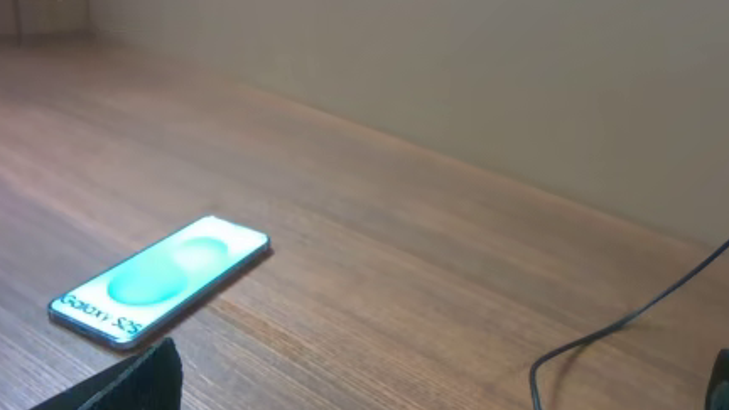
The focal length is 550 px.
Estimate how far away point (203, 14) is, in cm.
82.8
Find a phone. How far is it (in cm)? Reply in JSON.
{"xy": [122, 304], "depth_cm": 35.2}
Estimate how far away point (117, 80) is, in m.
0.749
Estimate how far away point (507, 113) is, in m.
0.649
